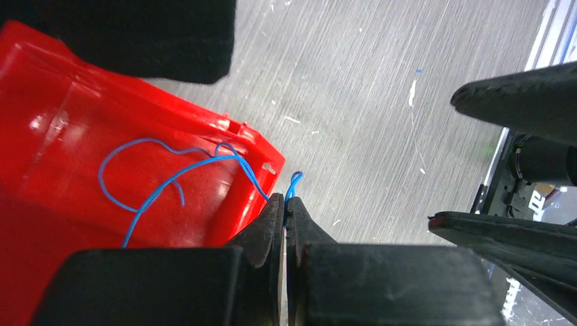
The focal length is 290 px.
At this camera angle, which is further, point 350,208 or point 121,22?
point 350,208

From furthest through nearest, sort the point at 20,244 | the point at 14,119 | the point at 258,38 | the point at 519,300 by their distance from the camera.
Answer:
the point at 519,300 > the point at 258,38 > the point at 20,244 > the point at 14,119

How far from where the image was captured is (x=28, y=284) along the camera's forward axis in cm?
21.1

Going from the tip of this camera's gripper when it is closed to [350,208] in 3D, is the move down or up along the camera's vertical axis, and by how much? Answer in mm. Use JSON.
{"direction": "down", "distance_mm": 29}

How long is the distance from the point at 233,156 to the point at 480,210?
1.085 ft

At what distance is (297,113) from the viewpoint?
28.3cm

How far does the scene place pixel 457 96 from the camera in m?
0.11

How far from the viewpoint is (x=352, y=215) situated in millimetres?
310

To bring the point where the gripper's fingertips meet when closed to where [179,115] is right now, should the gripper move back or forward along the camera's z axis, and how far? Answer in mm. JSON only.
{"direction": "forward", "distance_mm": 29}

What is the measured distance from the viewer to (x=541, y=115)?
10.5cm

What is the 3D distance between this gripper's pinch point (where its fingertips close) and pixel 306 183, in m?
0.14

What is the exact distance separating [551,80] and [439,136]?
0.27 metres

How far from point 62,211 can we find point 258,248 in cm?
21.0

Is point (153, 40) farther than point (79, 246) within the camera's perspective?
No

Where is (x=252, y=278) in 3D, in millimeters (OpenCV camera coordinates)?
(-6, 18, 46)

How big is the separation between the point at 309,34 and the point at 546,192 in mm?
418

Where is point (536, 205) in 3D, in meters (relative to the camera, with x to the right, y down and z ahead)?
(0.356, 0.058, 0.417)

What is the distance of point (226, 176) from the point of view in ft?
0.85

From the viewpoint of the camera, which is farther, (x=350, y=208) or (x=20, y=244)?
(x=350, y=208)

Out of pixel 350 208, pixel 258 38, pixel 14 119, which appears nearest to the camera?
pixel 14 119

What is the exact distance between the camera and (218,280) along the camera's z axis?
33 millimetres

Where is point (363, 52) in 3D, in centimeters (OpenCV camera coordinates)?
(7.9, -11.8, 30.7)

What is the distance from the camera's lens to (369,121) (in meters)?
0.31

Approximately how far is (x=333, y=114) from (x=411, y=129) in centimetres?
10.2

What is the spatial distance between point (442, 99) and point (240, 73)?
0.24 metres

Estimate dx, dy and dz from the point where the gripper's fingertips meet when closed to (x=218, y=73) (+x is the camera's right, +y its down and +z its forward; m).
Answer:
(-0.021, -0.049, -0.049)

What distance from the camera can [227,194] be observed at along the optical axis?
26.0 centimetres
